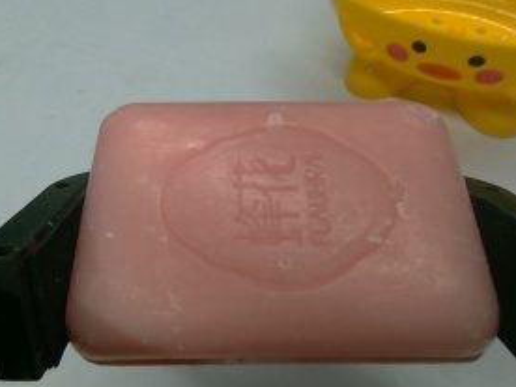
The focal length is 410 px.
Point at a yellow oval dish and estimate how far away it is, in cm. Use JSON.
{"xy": [453, 19], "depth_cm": 20.1}
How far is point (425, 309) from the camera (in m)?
0.065
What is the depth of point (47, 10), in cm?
29.1
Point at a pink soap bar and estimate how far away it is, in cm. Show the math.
Position in the image: (279, 243)
Edges: (81, 235), (476, 229)
Span in the image = sqrt((476 - 81)^2 + (235 - 229)^2) = 395 px
Actual span: about 7.1 cm
Depth = focal length * actual span / span in the image = 410 * 7.1 / 395 = 7.4 cm
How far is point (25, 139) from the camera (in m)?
0.226
